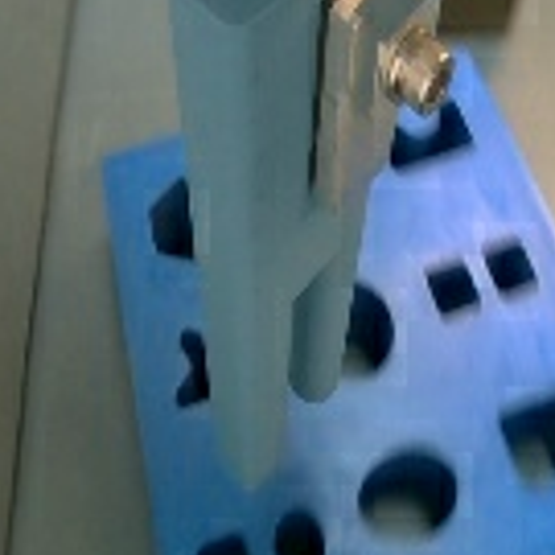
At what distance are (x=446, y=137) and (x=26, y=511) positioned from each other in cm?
28.6

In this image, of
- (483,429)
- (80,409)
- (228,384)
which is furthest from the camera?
(80,409)

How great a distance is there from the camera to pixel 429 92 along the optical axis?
0.109 m

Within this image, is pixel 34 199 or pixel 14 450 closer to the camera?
pixel 14 450

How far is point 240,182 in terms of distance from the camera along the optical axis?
128 mm

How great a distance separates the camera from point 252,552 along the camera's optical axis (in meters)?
0.275

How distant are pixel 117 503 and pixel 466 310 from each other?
0.645ft

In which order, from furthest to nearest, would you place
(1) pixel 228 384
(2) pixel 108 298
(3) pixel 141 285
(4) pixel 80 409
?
(2) pixel 108 298, (4) pixel 80 409, (3) pixel 141 285, (1) pixel 228 384

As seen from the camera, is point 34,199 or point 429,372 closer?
point 429,372

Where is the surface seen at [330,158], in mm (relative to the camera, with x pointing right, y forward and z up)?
(11, 133, 18)

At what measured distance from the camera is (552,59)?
18.27 inches

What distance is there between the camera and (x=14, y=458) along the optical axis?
1.102 ft

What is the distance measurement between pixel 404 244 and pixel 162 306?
0.419 ft

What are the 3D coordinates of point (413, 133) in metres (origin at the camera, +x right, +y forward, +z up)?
(0.078, 0.371, 0.062)

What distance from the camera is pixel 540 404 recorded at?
0.309 m

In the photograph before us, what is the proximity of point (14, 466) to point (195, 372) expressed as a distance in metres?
0.104

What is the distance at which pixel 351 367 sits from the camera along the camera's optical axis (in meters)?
0.355

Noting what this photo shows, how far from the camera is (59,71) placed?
44.6 centimetres

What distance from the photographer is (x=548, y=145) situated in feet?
1.417

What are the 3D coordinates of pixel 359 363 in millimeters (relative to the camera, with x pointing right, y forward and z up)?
(45, 356, -35)

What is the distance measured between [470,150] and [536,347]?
3.80 inches

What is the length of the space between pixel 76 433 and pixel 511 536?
0.729 ft

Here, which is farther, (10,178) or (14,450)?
(10,178)
